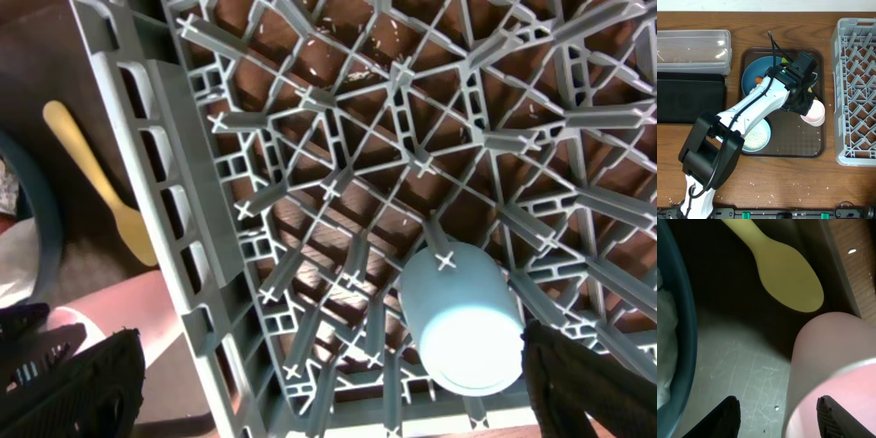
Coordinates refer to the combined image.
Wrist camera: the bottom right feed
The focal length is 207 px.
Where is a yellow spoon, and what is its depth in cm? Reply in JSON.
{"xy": [784, 270], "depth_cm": 13.5}
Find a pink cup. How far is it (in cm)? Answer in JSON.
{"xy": [858, 385], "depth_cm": 13.7}
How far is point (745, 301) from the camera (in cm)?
14.1
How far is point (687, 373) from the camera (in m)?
0.10
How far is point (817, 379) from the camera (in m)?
0.08
